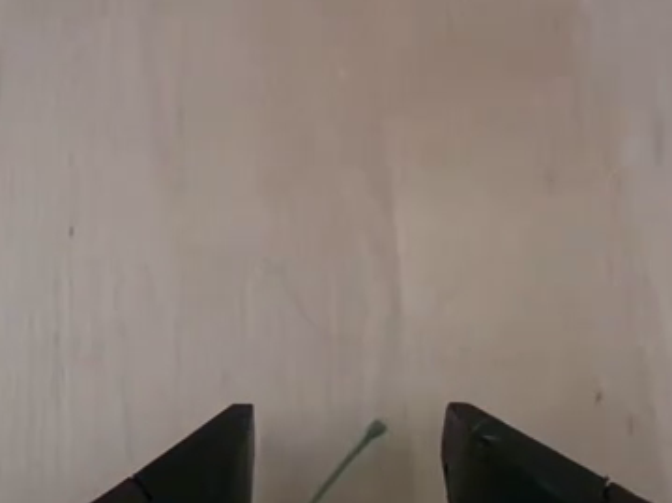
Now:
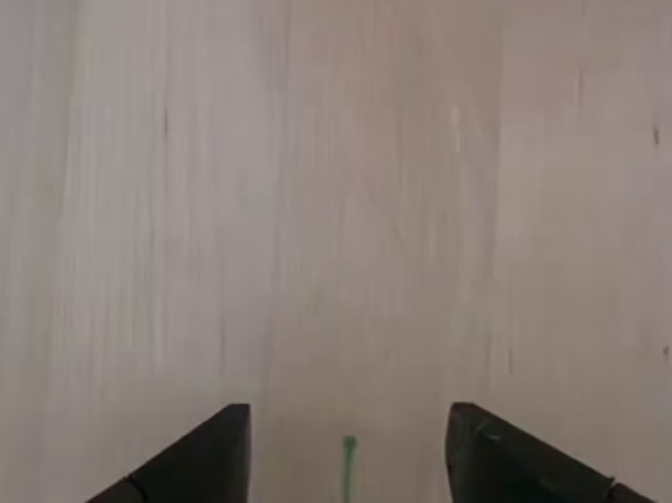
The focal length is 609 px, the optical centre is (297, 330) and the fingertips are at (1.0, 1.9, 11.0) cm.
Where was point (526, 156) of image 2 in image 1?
[423, 224]
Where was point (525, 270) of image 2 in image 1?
[436, 333]
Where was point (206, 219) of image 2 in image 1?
[109, 315]
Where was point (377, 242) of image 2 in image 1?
[280, 321]
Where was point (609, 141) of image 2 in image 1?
[503, 198]
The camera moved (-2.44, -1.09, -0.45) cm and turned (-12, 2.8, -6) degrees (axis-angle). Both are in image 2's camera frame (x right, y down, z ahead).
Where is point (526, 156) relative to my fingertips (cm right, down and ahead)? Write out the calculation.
Same point in image 1: (423, 224)
Lens distortion: small
Without the rotation = (423, 224) rotated by (12, -2.8, 6) degrees = (416, 101)
Disparity in x = 416 - 526 = -110 px
Pixels from centre = 416 - 297 = 119 px
Depth = (focal length * move right - pixels from centre * move ahead) / disparity = (609 * (-2.44) - 119 * (-0.45)) / (-110) = (-1485.96 - (-53.55)) / (-110) = -1432.41 / (-110) = 13.0 cm
Right of the camera = (x - centre x) * depth / focal length = (526 - 297) * 13.0 / 609 = 4.9 cm
Down from the camera = (y - centre y) * depth / focal length = (156 - 330) * 13.0 / 609 = -3.7 cm
Offset = (right, down, depth) - fingertips = (4.9, -3.7, 13.0) - (1.0, 1.9, 11.0) = (3.9, -5.6, 2.0) cm
If I closed now, would that point be between the fingertips? no
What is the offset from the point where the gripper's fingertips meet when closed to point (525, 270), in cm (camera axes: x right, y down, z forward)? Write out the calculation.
Same point in image 1: (436, 333)
Lens distortion: small
Without the rotation = (436, 333) rotated by (12, -2.8, 6) degrees = (413, 218)
Disparity in x = 413 - 525 = -112 px
Pixels from centre = 413 - 297 = 116 px
Depth = (focal length * move right - pixels from centre * move ahead) / disparity = (609 * (-2.44) - 116 * (-0.45)) / (-112) = (-1485.96 - (-52.2)) / (-112) = -1433.76 / (-112) = 12.8 cm
Right of the camera = (x - centre x) * depth / focal length = (525 - 297) * 12.8 / 609 = 4.8 cm
Down from the camera = (y - centre y) * depth / focal length = (270 - 330) * 12.8 / 609 = -1.3 cm
Offset = (right, down, depth) - fingertips = (4.8, -1.3, 12.8) - (1.0, 1.9, 11.0) = (3.8, -3.2, 1.8) cm
If I closed now, would that point be between the fingertips? no
